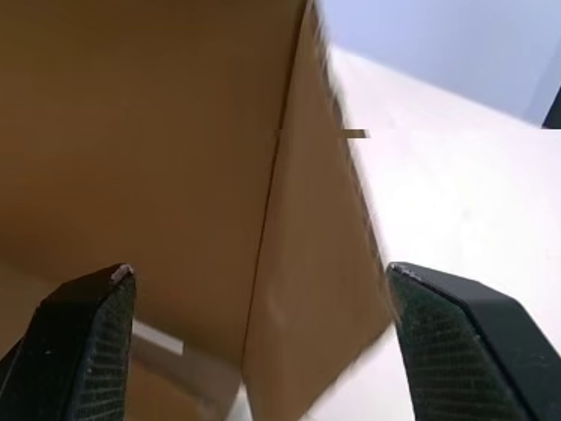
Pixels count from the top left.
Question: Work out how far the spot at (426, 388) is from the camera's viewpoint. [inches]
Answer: 3.5 in

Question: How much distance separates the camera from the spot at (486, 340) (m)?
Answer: 0.072 m

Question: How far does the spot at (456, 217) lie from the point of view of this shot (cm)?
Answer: 42.4 cm

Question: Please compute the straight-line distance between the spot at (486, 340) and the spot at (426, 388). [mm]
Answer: 20 mm

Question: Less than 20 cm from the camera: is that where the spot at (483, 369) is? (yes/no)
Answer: yes

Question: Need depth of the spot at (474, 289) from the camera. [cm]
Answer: 8.4 cm

